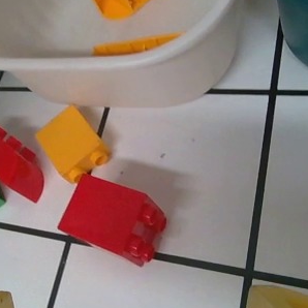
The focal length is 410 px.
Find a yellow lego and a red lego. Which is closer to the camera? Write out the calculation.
Yellow lego: pixel (73, 143), depth ≈ 24.3 cm
Red lego: pixel (112, 218), depth ≈ 19.6 cm
Comparison: 19.6 < 24.3
Closer to the camera: red lego
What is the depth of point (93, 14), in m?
0.300
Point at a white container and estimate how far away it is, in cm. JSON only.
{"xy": [98, 78], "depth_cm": 21.1}
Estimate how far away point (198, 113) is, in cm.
23.7
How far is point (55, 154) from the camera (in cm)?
24.4
